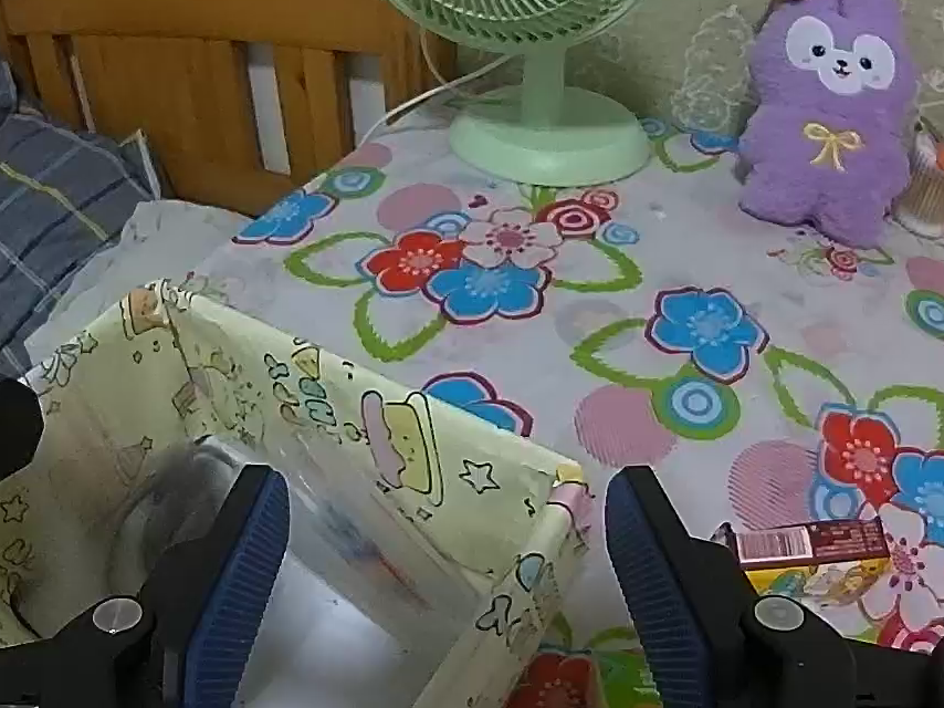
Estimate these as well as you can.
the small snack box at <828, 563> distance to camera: 21.2 cm.
